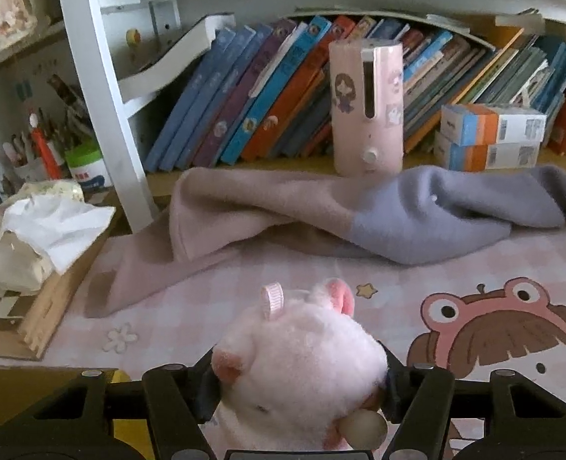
What's the distance from my viewpoint to the point at x=466, y=80?
(a) 123.1 cm
(b) 42.3 cm
(c) 24.8 cm
(d) 72.2 cm
b

How much farther into the scene does the point at x=94, y=53 lie than the point at x=266, y=351?
(a) 7.0 cm
(b) 16.2 cm
(c) 10.7 cm
(d) 24.5 cm
d

how far away is the pink plush located at x=299, y=367 from the camera in this shot
(a) 2.5 cm
(b) 9.7 cm
(c) 4.9 cm
(d) 1.3 cm
b

Which has more distance from the camera: the point at x=278, y=274 or the point at x=244, y=361?
(a) the point at x=278, y=274
(b) the point at x=244, y=361
a

Which is nearer to us in this shot, the point at x=373, y=437 or the point at x=510, y=280?
(a) the point at x=373, y=437
(b) the point at x=510, y=280
a

Roughly how far is the point at x=510, y=280 from the point at x=466, y=80 in the actual scene?
(a) 27.0 cm
(b) 16.1 cm
a

